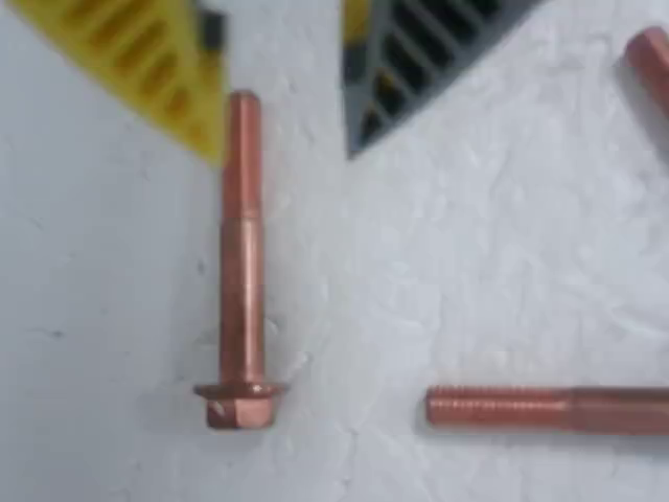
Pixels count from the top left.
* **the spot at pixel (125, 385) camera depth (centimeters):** 20.0
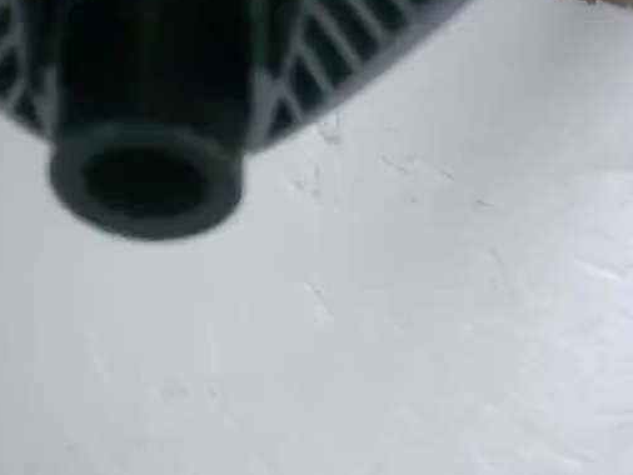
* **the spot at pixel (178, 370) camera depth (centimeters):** 27.4
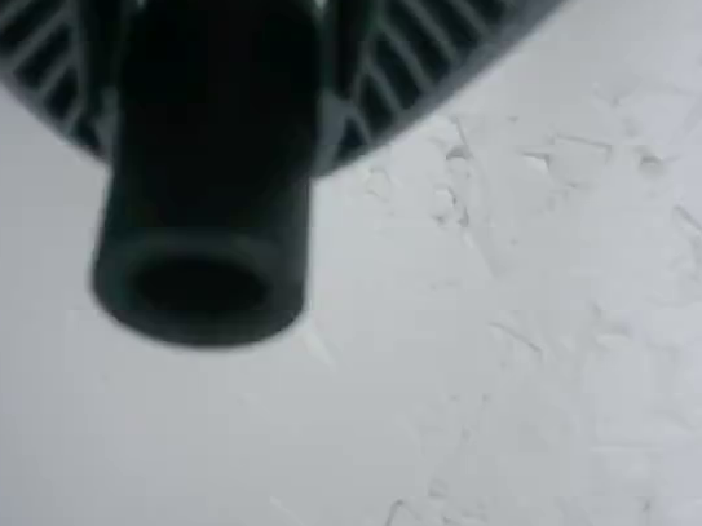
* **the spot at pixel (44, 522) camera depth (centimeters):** 25.6
